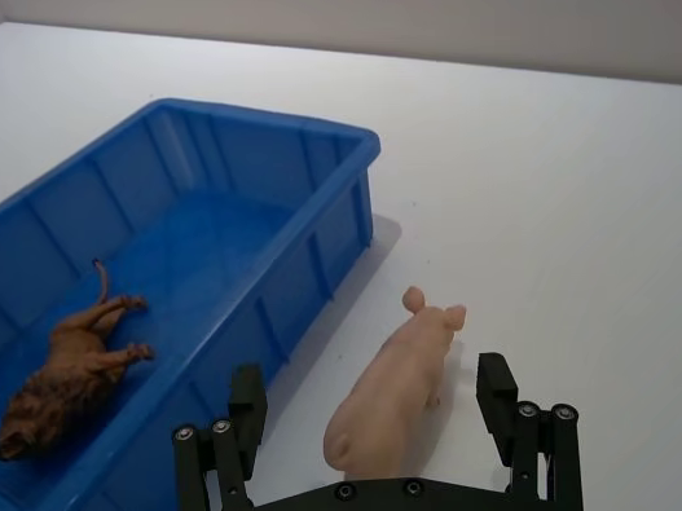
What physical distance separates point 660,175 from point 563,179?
63 mm

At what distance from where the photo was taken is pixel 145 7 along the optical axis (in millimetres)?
644

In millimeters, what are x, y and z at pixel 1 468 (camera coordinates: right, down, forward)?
(-162, 102, 249)

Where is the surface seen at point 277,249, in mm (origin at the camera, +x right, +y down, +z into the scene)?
(-28, -3, 230)

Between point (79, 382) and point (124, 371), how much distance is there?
0.089 feet

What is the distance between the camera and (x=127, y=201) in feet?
1.138

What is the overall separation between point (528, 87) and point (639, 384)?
29.1 cm

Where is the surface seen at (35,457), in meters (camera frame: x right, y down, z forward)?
(-0.147, 0.097, 0.250)

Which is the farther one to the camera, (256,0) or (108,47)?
(108,47)

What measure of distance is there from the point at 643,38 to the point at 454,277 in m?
0.286

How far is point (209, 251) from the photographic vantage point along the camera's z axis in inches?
13.33

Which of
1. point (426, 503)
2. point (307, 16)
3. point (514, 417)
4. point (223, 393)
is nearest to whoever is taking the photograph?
point (426, 503)

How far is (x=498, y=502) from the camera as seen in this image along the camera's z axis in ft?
0.349

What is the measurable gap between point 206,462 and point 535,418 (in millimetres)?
96

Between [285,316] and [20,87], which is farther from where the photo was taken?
[20,87]

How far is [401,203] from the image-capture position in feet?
1.150

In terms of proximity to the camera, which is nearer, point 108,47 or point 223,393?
point 223,393

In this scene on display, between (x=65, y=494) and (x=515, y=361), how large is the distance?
196 millimetres

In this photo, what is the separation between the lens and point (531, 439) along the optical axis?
142mm

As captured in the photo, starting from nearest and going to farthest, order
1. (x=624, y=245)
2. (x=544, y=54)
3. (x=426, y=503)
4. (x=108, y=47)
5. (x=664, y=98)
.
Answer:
(x=426, y=503), (x=624, y=245), (x=664, y=98), (x=544, y=54), (x=108, y=47)

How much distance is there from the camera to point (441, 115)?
425 millimetres

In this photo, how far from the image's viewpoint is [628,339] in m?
0.250

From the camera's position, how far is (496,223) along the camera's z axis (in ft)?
1.061
